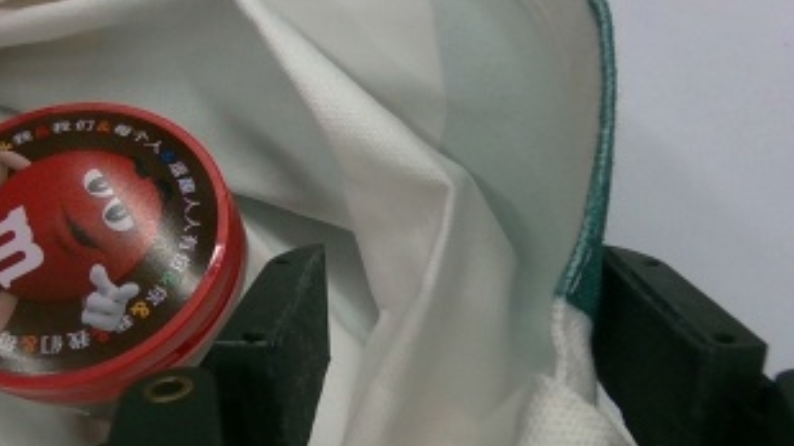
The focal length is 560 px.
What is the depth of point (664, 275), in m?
0.09
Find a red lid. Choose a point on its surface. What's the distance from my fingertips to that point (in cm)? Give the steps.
Where the fingertips would meet: at (455, 283), depth ≈ 11.2 cm
Red lid: at (70, 242), depth ≈ 10.8 cm
Ahead = object depth - fingertip depth = 10.8 - 11.2 = -0.4 cm
Right of the fingertips ≈ -7.6 cm
Down from the fingertips ≈ -0.8 cm
Distance = √(ahead² + right² + down²) = √((-0.4)² + (-7.6)² + (-0.8)²) = 7.7 cm
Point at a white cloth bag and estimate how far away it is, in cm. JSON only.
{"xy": [380, 157], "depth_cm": 12.6}
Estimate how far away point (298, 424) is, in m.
0.08
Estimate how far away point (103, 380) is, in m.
0.10
